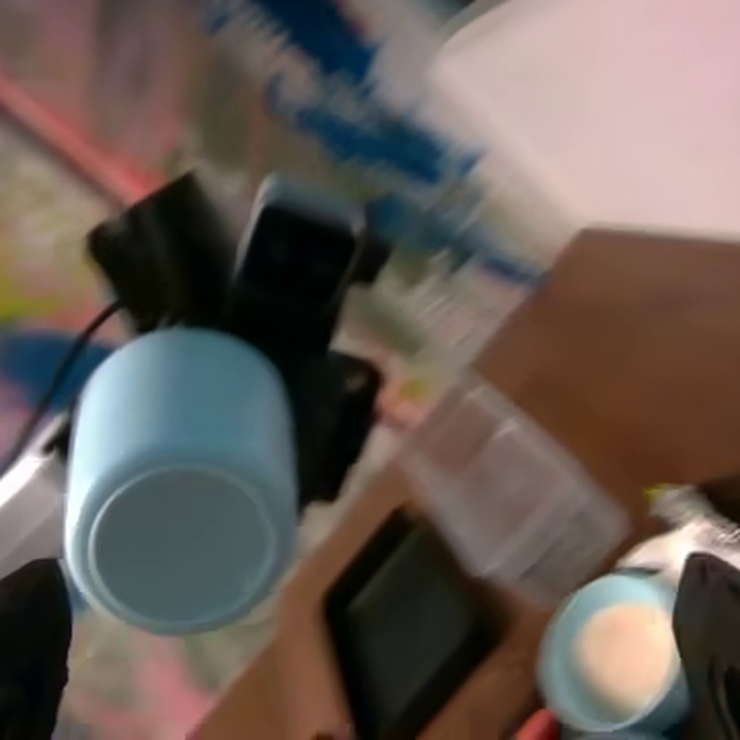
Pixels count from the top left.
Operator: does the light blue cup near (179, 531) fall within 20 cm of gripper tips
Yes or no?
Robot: yes
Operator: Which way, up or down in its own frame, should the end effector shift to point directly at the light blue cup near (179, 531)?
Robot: down
